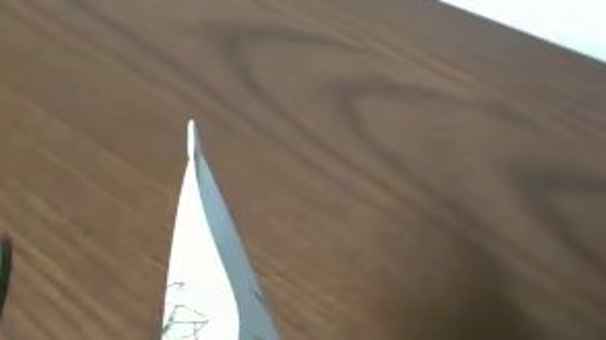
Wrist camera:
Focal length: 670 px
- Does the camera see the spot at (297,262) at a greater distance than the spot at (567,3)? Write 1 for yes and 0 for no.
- 0
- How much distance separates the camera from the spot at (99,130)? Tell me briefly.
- The spot at (99,130) sits 38.0 centimeters from the camera.
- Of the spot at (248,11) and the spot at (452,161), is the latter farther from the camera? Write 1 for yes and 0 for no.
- 0
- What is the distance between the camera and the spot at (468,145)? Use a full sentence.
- The distance from the camera to the spot at (468,145) is 37.8 centimeters.
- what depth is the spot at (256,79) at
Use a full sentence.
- In camera coordinates, the spot at (256,79) has a depth of 40.4 centimeters.
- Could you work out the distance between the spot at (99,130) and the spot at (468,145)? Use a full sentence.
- In the real scene, the spot at (99,130) and the spot at (468,145) are separated by 20.7 centimeters, point to point.
